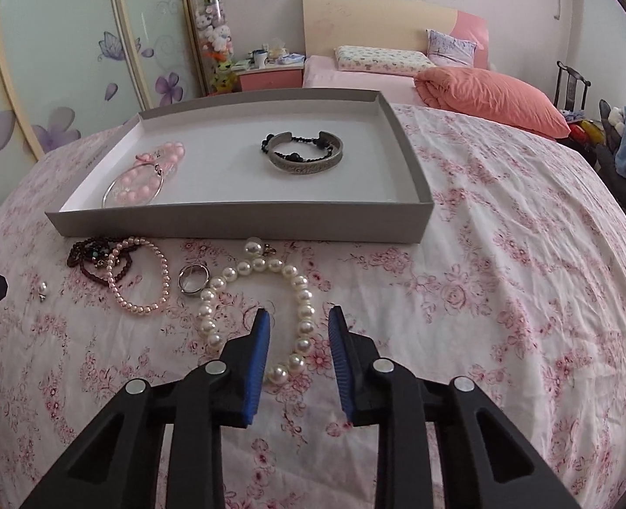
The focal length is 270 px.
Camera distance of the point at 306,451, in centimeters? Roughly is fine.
It's 10 centimeters away.

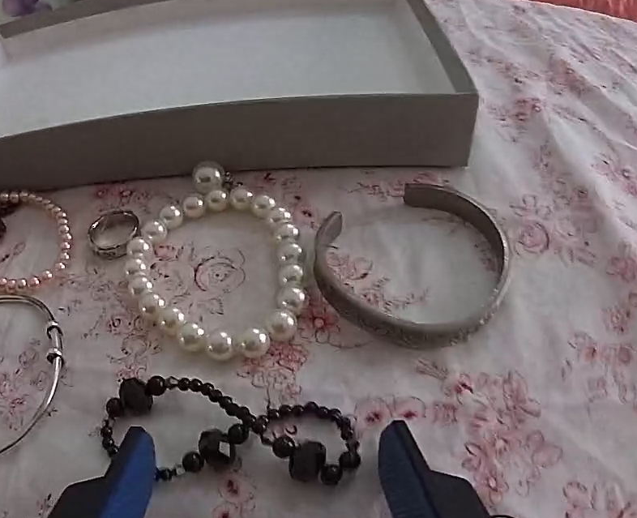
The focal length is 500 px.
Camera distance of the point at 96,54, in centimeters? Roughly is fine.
It's 31 centimeters away.

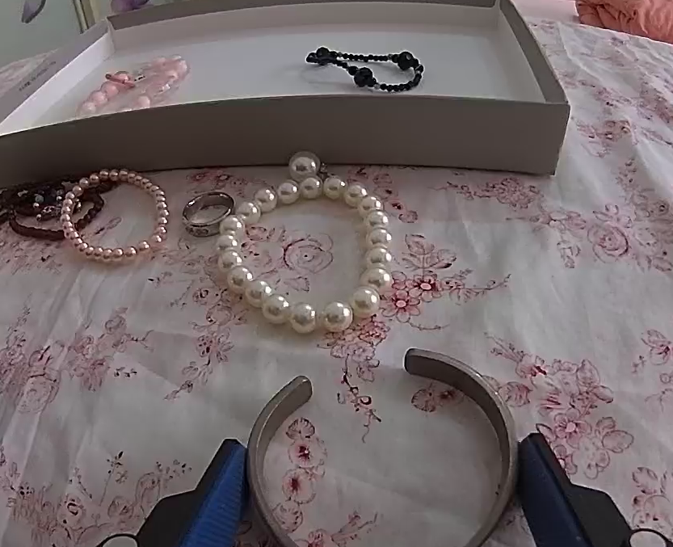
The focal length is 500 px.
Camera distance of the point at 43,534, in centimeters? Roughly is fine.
It's 11 centimeters away.

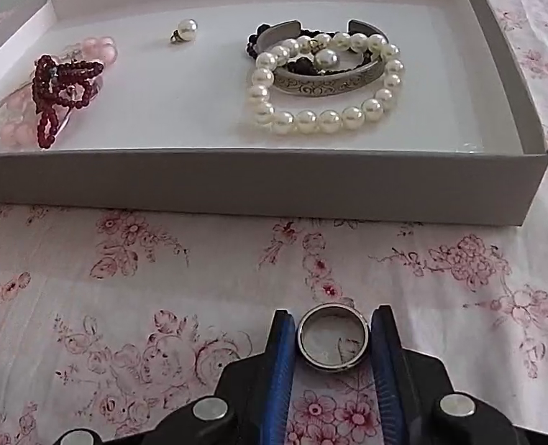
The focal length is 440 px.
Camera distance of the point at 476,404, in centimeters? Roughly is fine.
It's 7 centimeters away.

